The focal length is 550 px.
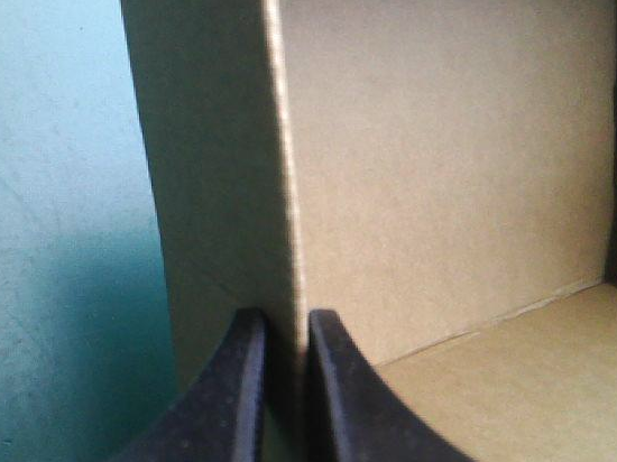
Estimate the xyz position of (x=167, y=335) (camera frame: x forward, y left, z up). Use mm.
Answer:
(338, 85, -63)

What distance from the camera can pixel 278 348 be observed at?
0.375 feet

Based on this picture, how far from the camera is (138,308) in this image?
33.4cm

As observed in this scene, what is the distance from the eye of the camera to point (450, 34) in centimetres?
21.2

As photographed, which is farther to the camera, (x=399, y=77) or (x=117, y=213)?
(x=117, y=213)

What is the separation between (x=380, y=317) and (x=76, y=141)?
0.229 m

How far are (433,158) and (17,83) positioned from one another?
263mm

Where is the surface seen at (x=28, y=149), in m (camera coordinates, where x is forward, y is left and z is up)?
(0.328, 0.168, 0.049)

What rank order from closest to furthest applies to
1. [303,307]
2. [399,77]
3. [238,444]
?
1. [238,444]
2. [303,307]
3. [399,77]

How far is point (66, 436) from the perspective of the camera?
29.9cm

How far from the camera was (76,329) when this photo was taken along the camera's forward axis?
0.315 metres

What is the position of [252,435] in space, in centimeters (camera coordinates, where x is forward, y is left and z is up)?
(7.3, 0.7, -2.6)

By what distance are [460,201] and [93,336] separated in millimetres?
217

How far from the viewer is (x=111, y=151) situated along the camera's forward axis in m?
0.351

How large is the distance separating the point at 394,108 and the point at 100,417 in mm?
232

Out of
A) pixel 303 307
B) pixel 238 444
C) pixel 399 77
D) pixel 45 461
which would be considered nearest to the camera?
pixel 238 444

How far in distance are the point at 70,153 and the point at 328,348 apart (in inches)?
11.51

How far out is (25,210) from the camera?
1.044 ft

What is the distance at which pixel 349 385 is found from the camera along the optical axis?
0.087m

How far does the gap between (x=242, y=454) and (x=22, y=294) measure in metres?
0.281

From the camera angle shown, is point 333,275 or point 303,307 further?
point 333,275

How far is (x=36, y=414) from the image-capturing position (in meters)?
0.295

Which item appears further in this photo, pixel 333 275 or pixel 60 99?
pixel 60 99
